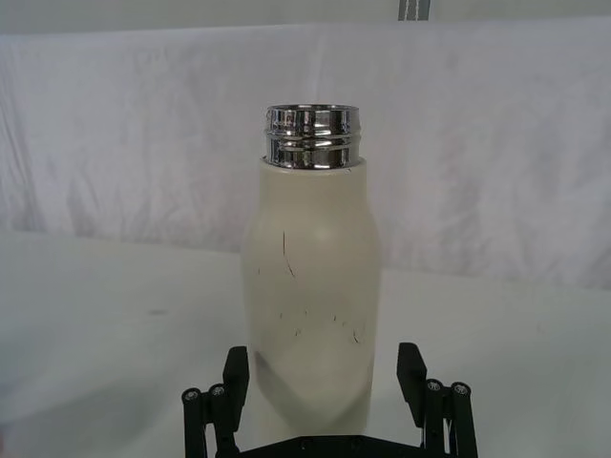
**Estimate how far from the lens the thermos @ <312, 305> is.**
15.2 centimeters

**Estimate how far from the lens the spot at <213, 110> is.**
55.1 centimeters

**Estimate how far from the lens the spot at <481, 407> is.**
29.1 centimeters

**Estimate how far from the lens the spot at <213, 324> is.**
39.4 centimeters

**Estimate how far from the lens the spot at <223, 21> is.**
73.6 centimeters

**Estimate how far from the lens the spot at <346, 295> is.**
15.6 centimeters

